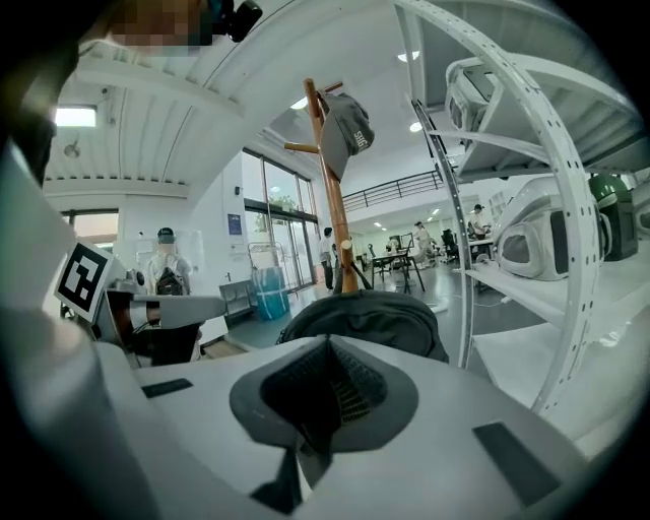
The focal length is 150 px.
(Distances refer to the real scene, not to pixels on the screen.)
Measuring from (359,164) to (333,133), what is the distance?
6694 millimetres

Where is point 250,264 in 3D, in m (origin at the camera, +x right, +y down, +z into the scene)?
(-1.704, 0.077, 3.222)

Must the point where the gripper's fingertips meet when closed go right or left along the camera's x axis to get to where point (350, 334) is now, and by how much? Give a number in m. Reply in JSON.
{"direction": "right", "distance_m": 0.049}

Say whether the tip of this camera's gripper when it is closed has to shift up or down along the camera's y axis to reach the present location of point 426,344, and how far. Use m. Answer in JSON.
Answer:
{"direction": "down", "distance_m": 0.062}

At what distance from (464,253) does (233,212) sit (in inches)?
147.57

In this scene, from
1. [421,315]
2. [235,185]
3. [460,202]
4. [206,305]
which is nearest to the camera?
[206,305]

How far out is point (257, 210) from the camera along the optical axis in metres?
3.817

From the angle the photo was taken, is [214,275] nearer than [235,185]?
Yes

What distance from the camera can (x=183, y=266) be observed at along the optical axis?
1.408 m

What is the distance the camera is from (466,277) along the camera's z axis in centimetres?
53.6

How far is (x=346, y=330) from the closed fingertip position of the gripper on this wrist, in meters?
0.166

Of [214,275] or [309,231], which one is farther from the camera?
[309,231]

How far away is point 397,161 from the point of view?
4964 millimetres

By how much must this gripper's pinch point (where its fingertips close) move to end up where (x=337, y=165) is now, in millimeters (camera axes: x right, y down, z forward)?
(30, -259, 191)

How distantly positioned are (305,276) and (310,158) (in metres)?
4.360

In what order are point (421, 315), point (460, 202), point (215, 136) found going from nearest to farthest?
point (421, 315) → point (460, 202) → point (215, 136)

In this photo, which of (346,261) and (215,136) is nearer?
(346,261)

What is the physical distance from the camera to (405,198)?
508.7 cm

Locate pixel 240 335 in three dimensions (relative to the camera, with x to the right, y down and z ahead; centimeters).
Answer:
(-131.5, 113.5, 202.5)

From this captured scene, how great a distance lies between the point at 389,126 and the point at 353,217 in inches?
145.20

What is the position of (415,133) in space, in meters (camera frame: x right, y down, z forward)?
(3.084, -4.421, 3.962)

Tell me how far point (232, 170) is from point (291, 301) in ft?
11.492

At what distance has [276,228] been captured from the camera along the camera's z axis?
14.475ft

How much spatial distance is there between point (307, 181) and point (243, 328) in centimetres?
593.3

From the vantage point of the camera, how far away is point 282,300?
2.760m

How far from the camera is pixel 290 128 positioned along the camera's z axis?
3.972 metres

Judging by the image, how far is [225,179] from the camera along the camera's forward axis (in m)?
2.858
